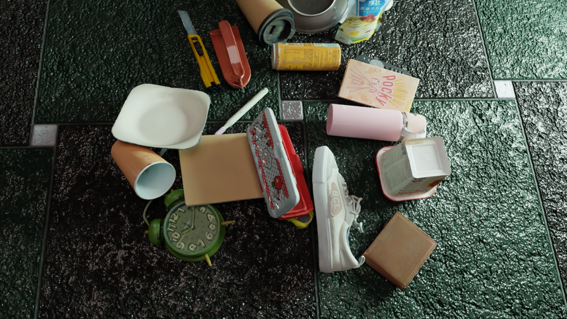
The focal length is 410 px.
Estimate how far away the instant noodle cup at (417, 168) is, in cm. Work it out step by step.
Endpoints: (378, 177), (448, 161)
Physical size ≈ 14.0 cm
Apparent size = √((448 − 378)² + (177 − 161)²) = 72 px
Depth = focal length × physical size ÷ apparent size = 410 × 14.0 ÷ 72 = 79.7 cm
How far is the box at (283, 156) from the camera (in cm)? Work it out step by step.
Endpoints: (263, 109), (294, 218)
Physical size ≈ 20.8 cm
Apparent size = √((294 − 263)² + (218 − 109)²) = 113 px
Depth = focal length × physical size ÷ apparent size = 410 × 20.8 ÷ 113 = 75.5 cm
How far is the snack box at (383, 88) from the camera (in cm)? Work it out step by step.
Endpoints: (343, 77), (413, 98)
Physical size ≈ 15.9 cm
Apparent size = √((413 − 343)² + (98 − 77)²) = 73 px
Depth = focal length × physical size ÷ apparent size = 410 × 15.9 ÷ 73 = 89.3 cm
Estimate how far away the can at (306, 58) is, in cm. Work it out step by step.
Endpoints: (271, 56), (340, 57)
Physical size ≈ 15.1 cm
Apparent size = √((340 − 271)² + (57 − 56)²) = 69 px
Depth = focal length × physical size ÷ apparent size = 410 × 15.1 ÷ 69 = 89.7 cm
